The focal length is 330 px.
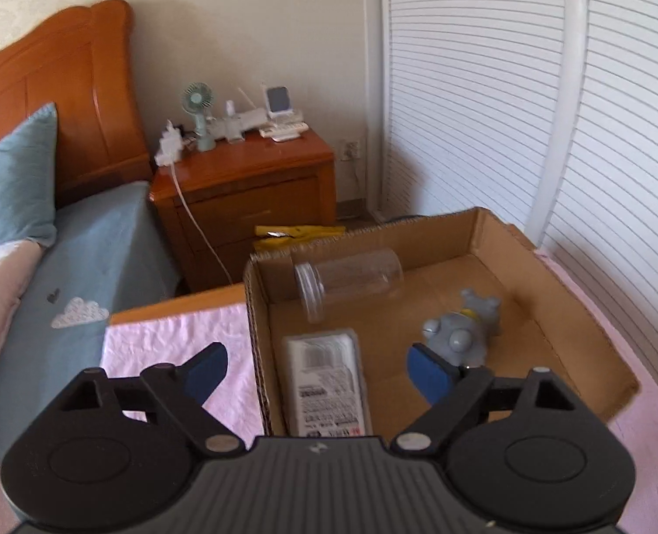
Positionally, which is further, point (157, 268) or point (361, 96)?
point (361, 96)

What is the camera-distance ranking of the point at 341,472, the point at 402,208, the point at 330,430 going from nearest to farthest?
1. the point at 341,472
2. the point at 330,430
3. the point at 402,208

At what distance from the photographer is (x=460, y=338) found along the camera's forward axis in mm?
220

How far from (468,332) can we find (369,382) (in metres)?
0.086

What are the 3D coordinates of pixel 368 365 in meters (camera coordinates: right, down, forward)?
(0.033, 0.081, 0.257)

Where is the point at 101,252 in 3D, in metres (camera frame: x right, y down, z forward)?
(-0.475, -0.032, 0.560)

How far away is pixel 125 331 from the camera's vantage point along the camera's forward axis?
306 mm

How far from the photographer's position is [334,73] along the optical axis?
1.023 metres

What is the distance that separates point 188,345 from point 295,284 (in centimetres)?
12.4

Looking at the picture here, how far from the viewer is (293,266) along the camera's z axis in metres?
0.294

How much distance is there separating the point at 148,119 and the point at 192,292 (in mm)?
595

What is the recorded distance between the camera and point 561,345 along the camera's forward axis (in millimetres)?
228

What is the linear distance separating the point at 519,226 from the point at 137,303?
84.7 cm

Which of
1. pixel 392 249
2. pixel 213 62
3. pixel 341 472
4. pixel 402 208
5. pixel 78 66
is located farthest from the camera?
pixel 402 208

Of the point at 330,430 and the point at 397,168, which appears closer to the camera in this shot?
the point at 330,430

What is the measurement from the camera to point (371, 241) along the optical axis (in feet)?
0.995

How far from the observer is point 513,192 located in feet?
2.144

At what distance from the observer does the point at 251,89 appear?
964 millimetres

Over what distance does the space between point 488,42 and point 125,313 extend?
85.3 cm

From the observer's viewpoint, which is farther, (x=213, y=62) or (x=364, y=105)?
(x=364, y=105)

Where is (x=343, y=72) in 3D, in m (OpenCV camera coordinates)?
(0.058, -0.706, 1.028)

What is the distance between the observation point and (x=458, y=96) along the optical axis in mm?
726

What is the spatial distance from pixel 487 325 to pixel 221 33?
3.581 feet
